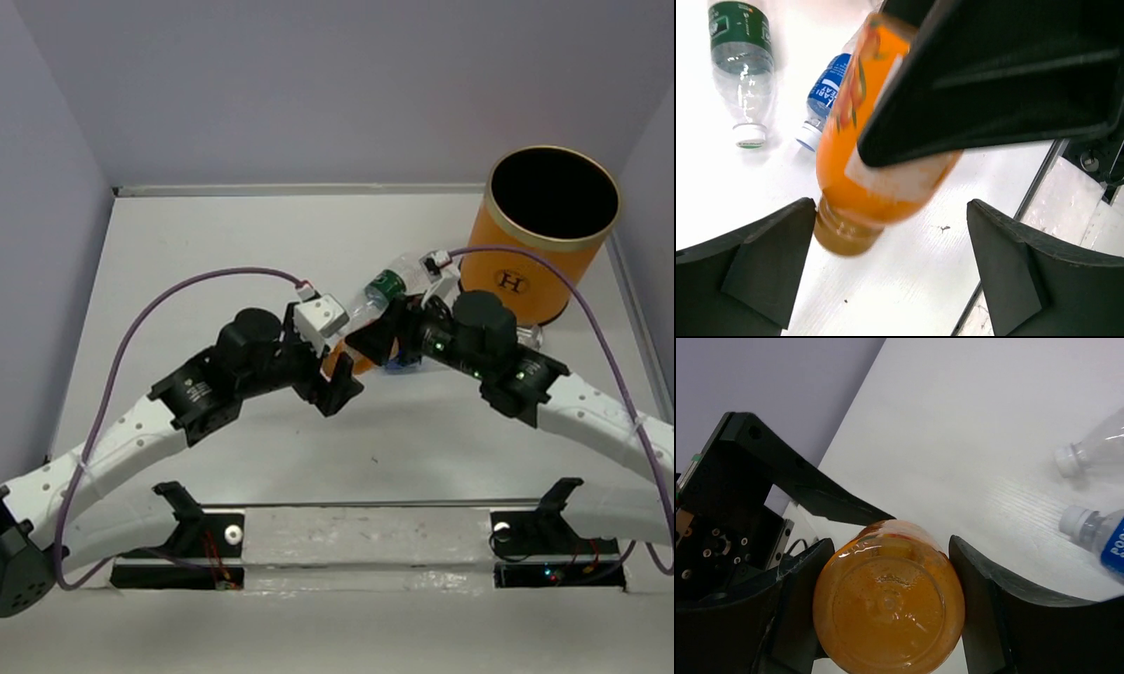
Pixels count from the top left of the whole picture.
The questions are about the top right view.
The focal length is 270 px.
Does reaching the green-label bottle seen at (743,67) mean moving the hand left or right? Answer in JSON. -> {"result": "left"}
What is the fingertip distance to the blue-label bottle seen at (827,91), in inches? Answer in JSON. -> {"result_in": 7.7}
how much further does the gripper need to advance to be level with the green-label bottle seen at (743,67)
[inches] Answer in JSON. -> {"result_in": 7.7}
